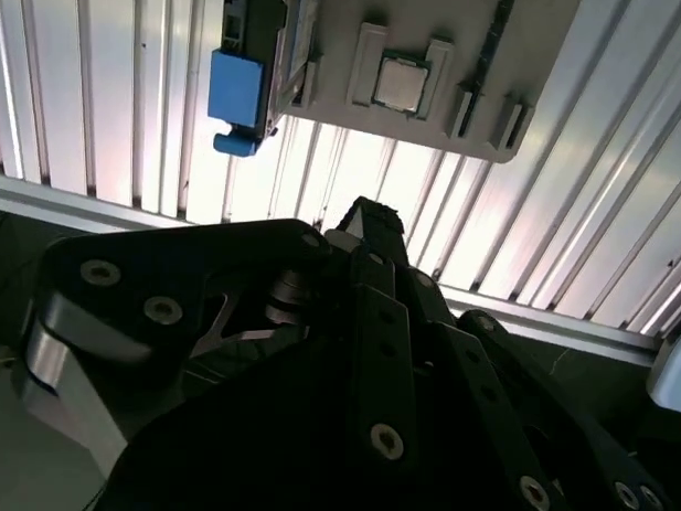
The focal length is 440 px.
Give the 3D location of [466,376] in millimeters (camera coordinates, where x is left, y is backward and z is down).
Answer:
(-25, -86, 24)

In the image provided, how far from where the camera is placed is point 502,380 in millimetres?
108

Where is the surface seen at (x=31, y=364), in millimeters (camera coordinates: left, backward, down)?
(54, -76, 19)

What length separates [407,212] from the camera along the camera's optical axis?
37.9cm

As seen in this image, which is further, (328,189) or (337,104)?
(328,189)

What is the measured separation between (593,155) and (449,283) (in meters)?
0.161

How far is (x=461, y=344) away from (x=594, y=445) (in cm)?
3.2

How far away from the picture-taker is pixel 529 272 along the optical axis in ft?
1.326

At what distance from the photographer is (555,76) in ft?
1.030

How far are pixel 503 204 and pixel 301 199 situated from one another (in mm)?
172

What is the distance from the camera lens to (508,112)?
30.7 cm

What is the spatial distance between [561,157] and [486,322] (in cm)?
28.0

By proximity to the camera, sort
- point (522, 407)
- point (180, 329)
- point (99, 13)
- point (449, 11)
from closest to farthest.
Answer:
point (180, 329) < point (522, 407) < point (449, 11) < point (99, 13)

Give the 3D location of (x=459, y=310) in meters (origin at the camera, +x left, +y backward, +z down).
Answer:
(-0.117, -0.431, 0.054)

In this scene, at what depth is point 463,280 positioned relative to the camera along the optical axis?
412 mm

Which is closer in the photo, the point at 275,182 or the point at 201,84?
the point at 201,84

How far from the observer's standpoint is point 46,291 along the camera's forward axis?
6.8 cm

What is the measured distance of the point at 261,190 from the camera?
0.376 meters

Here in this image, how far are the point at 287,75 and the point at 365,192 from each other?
17.1 centimetres

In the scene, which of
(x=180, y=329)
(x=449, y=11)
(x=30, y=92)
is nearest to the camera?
(x=180, y=329)

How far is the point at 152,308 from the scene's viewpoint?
7.2 centimetres

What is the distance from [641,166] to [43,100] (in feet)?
1.576

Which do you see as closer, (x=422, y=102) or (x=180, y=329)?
(x=180, y=329)
